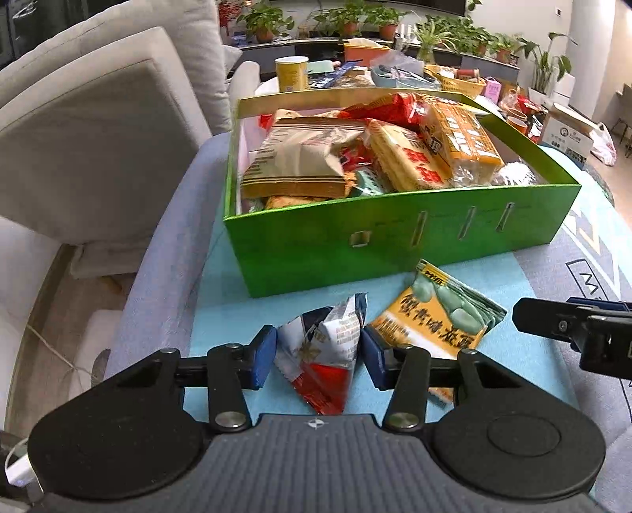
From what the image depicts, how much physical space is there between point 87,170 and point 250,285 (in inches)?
15.72

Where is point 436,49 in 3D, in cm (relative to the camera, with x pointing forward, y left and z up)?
(170.3, -95.0, 169.1)

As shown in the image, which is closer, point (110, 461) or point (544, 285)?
point (110, 461)

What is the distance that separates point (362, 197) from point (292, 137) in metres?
0.082

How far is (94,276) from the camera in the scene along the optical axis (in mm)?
673

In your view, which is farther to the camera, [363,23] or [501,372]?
[363,23]

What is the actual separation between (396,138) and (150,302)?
0.214m

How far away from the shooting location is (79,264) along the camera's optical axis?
66.4 centimetres

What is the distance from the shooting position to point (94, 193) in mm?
416

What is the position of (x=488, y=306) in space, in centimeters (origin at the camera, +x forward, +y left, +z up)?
(16.0, -10.8, -2.5)

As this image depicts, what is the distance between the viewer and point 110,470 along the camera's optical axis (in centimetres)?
3.6

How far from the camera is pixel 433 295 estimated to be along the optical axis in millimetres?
171

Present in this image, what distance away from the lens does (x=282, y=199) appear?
18.0 cm

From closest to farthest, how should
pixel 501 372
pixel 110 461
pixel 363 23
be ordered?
pixel 110 461 < pixel 501 372 < pixel 363 23

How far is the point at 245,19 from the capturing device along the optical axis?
1.522 m

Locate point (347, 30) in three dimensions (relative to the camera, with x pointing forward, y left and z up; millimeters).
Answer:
(1638, -238, 1708)

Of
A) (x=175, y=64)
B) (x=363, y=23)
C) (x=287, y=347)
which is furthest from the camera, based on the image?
(x=363, y=23)

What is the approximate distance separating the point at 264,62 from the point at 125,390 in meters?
2.283

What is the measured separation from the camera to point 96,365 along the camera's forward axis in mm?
641

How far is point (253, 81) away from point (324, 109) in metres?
0.612

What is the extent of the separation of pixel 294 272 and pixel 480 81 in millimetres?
969

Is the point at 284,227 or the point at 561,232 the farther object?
the point at 561,232

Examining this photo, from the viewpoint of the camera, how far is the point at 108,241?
2.094 feet
